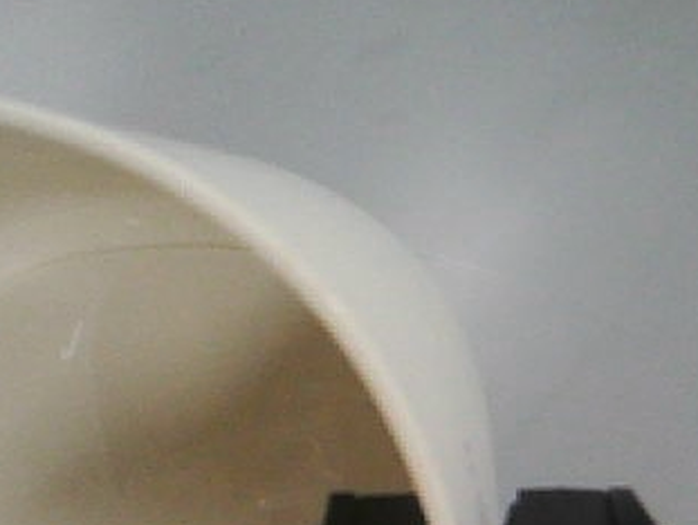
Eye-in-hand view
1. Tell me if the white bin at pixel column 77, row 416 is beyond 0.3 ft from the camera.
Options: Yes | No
Yes
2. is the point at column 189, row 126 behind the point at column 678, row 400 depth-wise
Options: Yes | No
Yes
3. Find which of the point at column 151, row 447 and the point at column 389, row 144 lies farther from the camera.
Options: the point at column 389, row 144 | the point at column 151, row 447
the point at column 389, row 144
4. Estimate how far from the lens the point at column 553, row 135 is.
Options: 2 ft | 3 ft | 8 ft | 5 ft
5 ft
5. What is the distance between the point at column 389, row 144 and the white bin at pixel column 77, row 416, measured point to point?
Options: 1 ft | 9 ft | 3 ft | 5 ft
5 ft
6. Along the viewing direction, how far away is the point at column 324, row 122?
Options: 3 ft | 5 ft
5 ft
